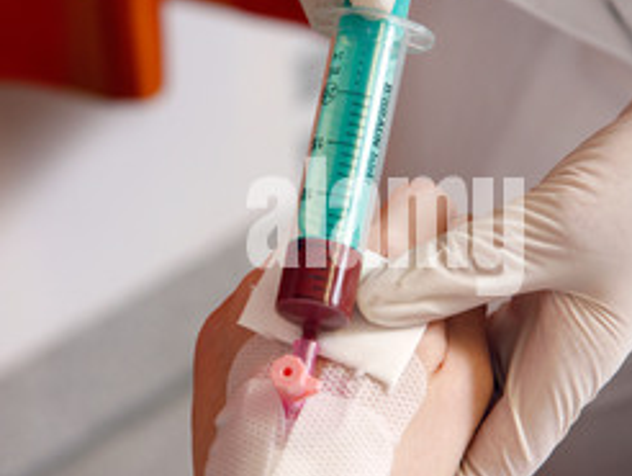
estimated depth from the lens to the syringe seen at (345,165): 441 millimetres.
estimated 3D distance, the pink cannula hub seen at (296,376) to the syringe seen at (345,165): 57 millimetres.
